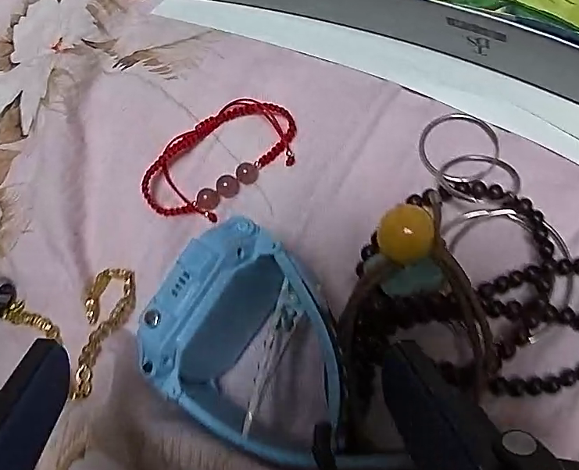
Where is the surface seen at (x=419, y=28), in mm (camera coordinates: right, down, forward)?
(54, -81, 174)

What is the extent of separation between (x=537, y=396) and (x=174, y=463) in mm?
112

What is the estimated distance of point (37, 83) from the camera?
0.231 metres

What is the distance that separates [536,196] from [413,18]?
0.267 ft

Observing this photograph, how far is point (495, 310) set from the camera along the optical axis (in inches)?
5.37

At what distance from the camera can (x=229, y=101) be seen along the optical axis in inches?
7.63

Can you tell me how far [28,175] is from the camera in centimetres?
19.9

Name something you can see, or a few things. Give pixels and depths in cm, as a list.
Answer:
- blue smartwatch (234, 332): 13.8 cm
- yellow bead (406, 230): 13.9 cm

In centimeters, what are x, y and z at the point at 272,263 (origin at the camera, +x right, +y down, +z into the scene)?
(-0.5, 0.8, 13.5)

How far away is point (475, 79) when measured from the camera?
0.574ft

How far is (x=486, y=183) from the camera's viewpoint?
0.157m

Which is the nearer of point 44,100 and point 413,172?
point 413,172

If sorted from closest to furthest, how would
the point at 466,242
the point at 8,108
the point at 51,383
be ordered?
the point at 51,383 → the point at 466,242 → the point at 8,108

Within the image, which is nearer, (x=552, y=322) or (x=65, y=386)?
(x=65, y=386)

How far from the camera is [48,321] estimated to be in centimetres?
16.8

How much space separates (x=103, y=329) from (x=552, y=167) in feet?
0.566

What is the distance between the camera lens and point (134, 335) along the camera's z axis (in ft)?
0.524

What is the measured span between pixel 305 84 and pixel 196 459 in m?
0.146
